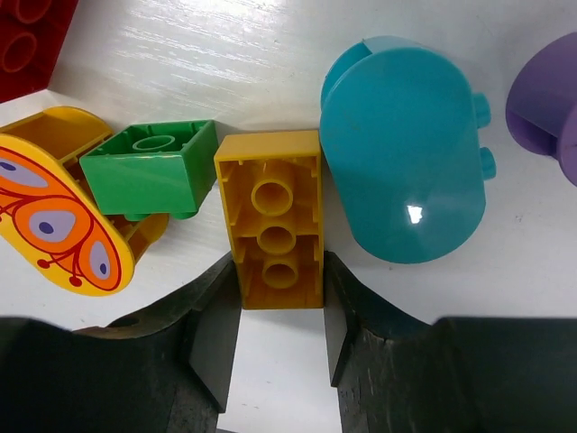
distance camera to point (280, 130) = 0.12 meters.
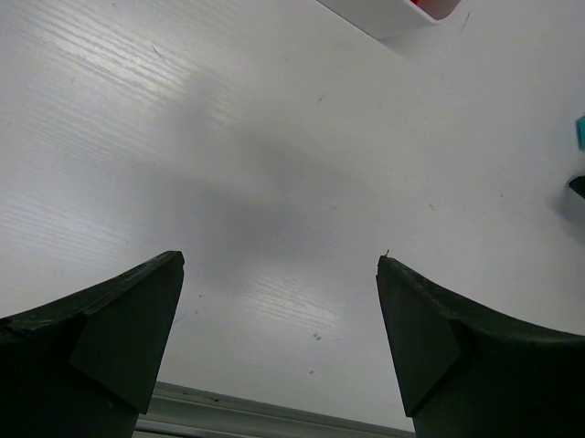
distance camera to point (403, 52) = 0.28 meters.
